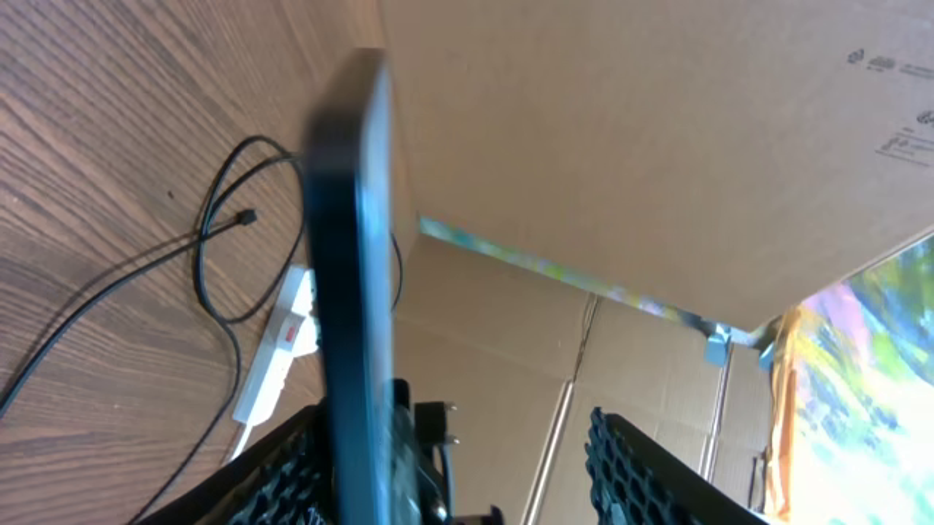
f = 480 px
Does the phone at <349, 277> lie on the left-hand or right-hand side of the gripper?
left

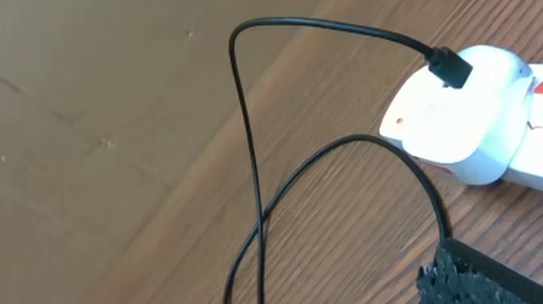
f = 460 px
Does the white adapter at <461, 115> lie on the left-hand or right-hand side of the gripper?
right

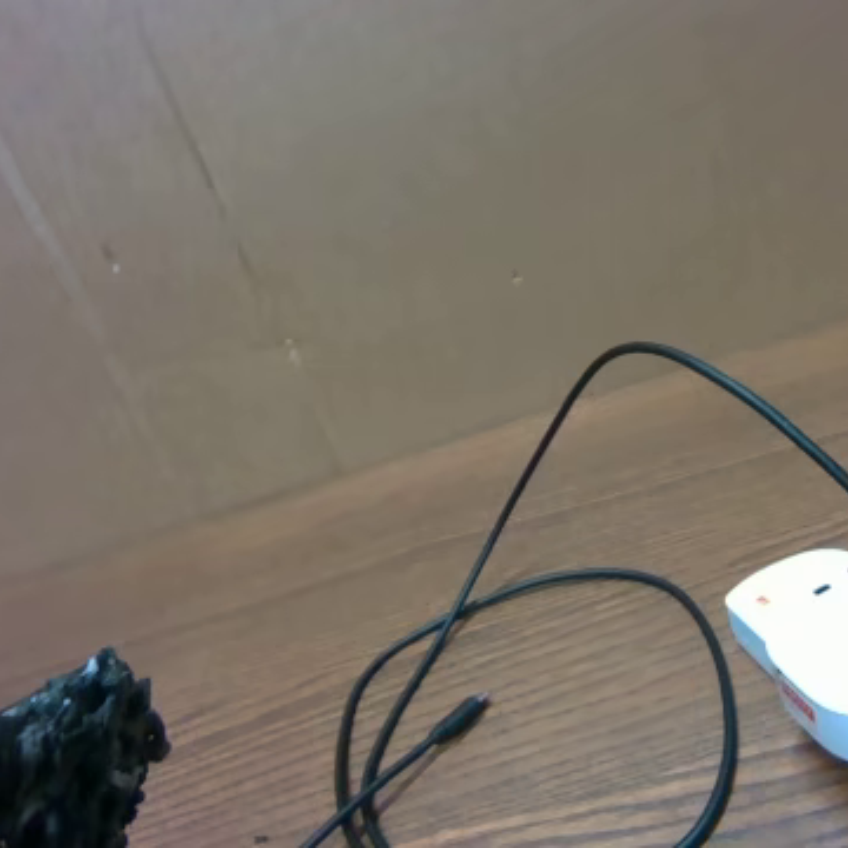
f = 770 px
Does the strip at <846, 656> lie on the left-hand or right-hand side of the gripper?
right

